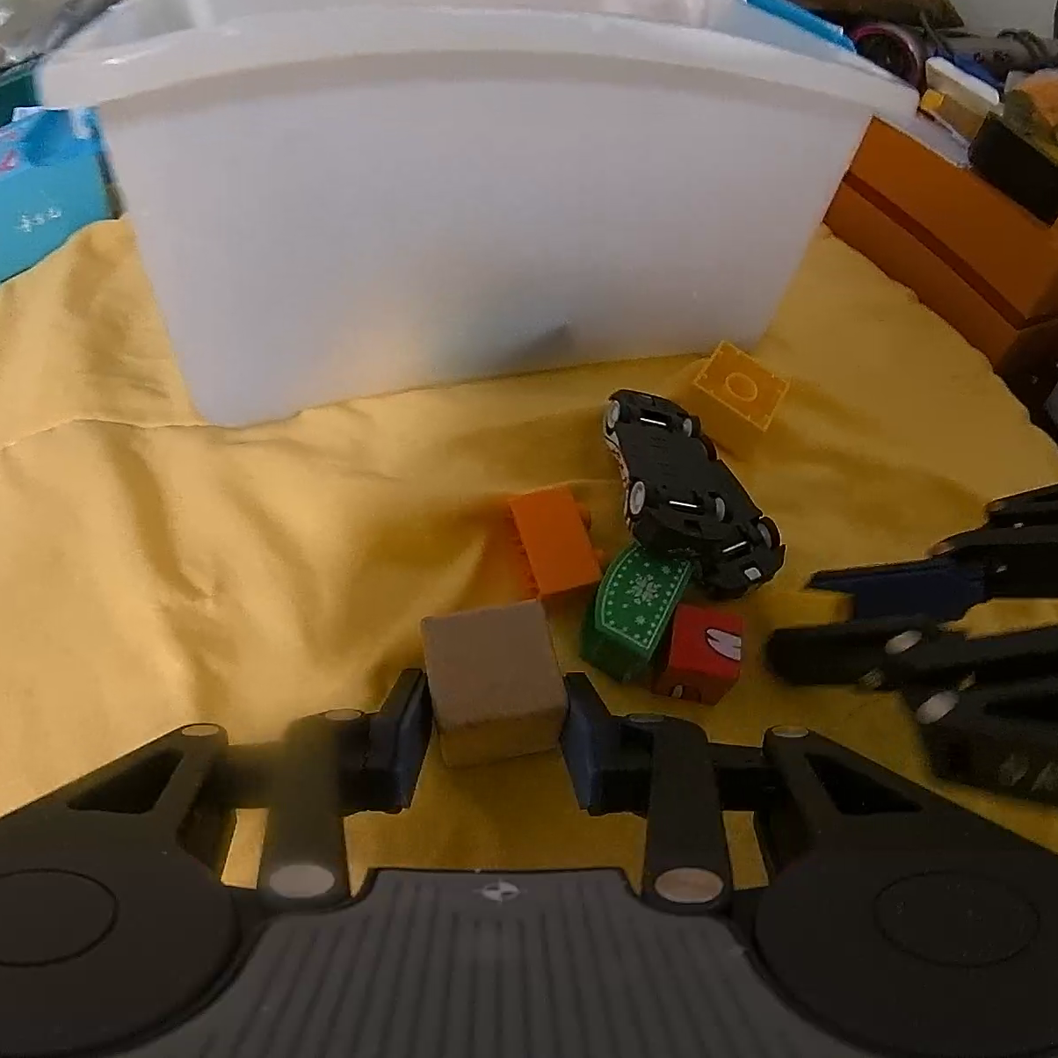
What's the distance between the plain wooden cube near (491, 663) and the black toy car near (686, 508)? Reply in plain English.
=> The distance of the plain wooden cube near (491, 663) from the black toy car near (686, 508) is about 7.2 centimeters.
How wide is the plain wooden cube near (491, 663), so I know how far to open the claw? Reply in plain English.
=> In reality, the plain wooden cube near (491, 663) is 2.7 centimeters wide.
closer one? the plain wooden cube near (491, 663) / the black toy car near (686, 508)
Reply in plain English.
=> Comparing the plain wooden cube near (491, 663) and the black toy car near (686, 508), the smaller distance from the camera belongs to the plain wooden cube.
